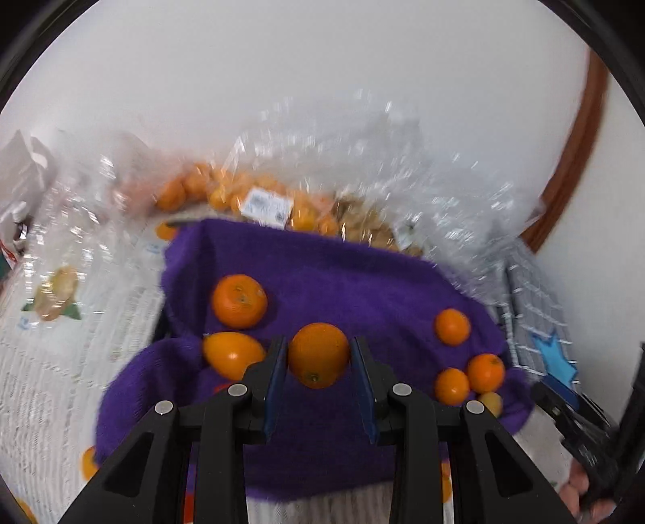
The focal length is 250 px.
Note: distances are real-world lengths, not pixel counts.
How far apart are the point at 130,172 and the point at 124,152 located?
0.03 metres

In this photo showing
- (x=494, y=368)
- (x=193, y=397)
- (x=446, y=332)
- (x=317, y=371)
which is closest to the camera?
(x=317, y=371)

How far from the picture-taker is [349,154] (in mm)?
306

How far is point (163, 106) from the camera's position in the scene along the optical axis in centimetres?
24.8

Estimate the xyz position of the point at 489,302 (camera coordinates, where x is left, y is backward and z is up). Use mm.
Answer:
(-215, -258, -29)

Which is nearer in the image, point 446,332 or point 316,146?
point 446,332

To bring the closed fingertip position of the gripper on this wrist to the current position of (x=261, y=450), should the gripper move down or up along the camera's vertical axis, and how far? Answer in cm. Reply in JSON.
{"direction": "down", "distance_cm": 7.1}

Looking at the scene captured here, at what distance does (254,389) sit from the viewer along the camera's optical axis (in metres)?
0.08

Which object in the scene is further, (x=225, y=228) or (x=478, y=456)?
(x=225, y=228)

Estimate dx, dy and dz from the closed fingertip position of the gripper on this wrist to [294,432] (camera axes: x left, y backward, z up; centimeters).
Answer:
(1.6, -0.9, -6.5)

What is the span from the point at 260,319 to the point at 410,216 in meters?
0.23

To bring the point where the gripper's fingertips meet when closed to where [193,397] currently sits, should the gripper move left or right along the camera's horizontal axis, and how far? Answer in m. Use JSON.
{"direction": "left", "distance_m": 0.081}

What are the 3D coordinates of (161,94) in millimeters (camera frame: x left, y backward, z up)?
(233, -234, 274)

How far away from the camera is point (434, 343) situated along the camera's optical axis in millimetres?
231

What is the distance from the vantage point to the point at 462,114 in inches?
12.05

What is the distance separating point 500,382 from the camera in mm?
182

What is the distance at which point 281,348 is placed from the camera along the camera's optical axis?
109 millimetres

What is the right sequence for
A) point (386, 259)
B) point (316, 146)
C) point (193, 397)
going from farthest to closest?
point (316, 146) > point (386, 259) > point (193, 397)

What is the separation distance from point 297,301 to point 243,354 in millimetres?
86

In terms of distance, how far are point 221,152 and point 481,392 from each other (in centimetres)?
42.5

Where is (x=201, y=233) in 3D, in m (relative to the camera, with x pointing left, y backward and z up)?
(0.103, -0.198, 0.040)

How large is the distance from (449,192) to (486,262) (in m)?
0.11

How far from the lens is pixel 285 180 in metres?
0.30

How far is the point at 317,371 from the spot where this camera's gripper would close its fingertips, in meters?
0.02

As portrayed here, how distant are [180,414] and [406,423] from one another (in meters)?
0.07

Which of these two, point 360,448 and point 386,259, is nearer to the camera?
point 360,448

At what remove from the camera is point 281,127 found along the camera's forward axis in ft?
0.89
